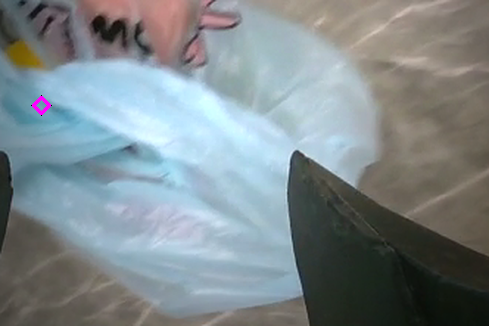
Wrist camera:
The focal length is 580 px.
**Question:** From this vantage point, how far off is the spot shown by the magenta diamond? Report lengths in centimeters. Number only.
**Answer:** 24

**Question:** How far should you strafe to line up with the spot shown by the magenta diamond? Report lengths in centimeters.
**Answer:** left 5

